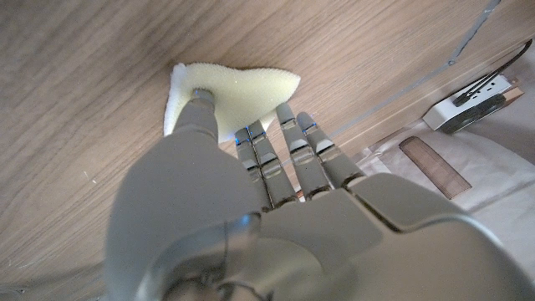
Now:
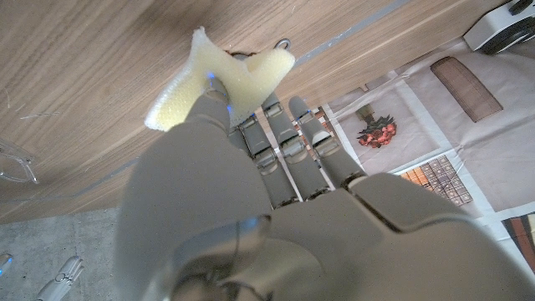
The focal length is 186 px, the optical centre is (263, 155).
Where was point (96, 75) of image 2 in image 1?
[90, 225]
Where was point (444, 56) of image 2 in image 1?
[409, 135]
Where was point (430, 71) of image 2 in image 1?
[400, 149]
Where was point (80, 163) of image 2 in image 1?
[75, 272]
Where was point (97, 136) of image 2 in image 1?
[91, 254]
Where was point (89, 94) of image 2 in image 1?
[84, 235]
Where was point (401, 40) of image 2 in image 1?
[363, 135]
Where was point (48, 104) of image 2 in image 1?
[48, 250]
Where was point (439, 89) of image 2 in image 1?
[410, 166]
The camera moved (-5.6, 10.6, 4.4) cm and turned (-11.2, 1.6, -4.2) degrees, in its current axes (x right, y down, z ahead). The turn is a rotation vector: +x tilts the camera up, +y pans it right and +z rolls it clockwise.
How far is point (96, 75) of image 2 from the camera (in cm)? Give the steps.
Same point in image 1: (90, 225)
Lens distortion: small, but non-square pixels can throw off triangulation
Depth by eye ~ 21.7 cm
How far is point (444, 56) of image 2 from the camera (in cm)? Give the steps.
Same point in image 1: (409, 135)
Lens distortion: small, but non-square pixels can throw off triangulation
Depth by eye ~ 46.4 cm
